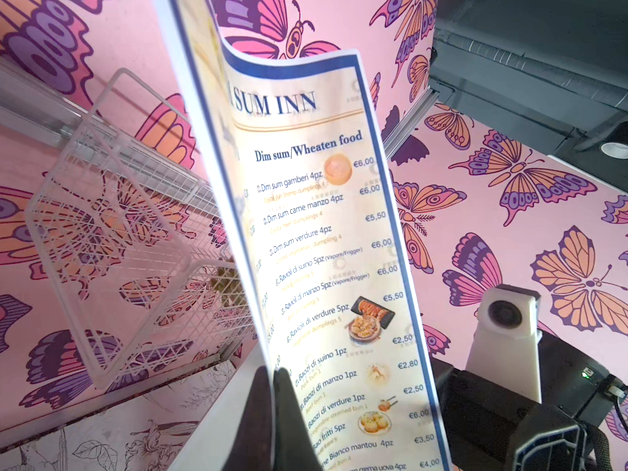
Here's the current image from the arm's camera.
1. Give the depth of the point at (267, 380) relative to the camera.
0.085m
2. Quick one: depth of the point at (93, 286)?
0.307m
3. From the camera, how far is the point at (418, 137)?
0.825m
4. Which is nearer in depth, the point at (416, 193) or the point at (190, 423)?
the point at (190, 423)
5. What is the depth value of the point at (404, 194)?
0.804m
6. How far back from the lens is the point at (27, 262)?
0.227m
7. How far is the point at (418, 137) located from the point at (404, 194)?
0.163m
